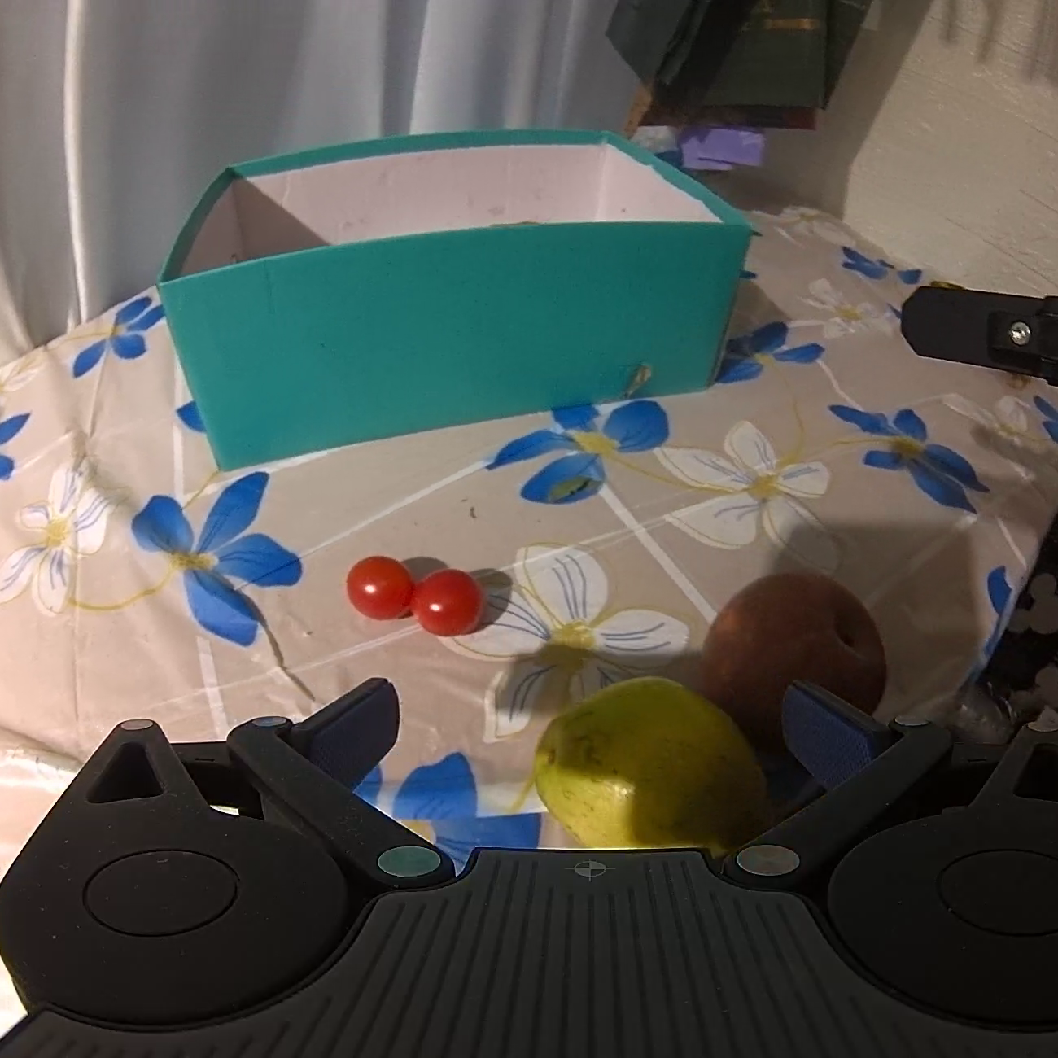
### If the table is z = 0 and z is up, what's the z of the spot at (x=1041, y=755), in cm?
13.9 cm

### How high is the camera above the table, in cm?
20.8 cm

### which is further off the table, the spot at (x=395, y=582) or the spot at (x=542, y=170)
the spot at (x=542, y=170)

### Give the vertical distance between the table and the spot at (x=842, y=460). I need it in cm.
0.0 cm

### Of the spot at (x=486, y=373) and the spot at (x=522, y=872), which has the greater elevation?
the spot at (x=522, y=872)

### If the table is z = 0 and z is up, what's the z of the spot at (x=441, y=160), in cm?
8.6 cm

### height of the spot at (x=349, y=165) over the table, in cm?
9.1 cm

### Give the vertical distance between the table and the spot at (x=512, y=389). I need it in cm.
1.7 cm

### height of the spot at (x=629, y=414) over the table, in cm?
0.0 cm

